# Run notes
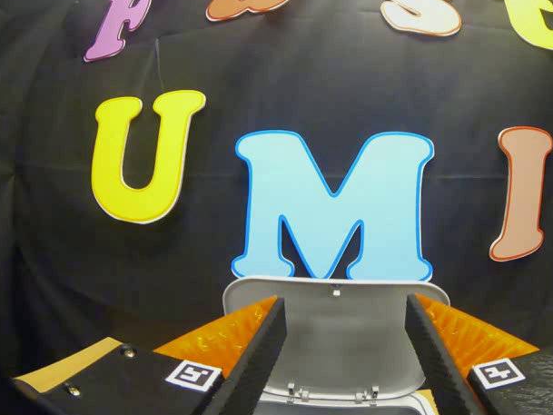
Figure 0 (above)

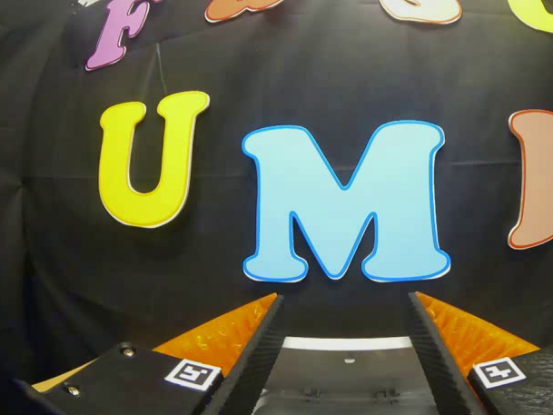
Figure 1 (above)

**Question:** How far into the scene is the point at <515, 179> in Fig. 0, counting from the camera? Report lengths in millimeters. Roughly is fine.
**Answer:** 386mm.

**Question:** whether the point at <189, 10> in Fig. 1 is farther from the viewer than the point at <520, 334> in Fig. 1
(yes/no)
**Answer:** Yes.

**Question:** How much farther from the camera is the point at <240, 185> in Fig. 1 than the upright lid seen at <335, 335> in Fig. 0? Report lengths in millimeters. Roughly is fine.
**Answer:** 266mm.

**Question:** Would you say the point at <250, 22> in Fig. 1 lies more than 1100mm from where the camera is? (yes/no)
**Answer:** No.

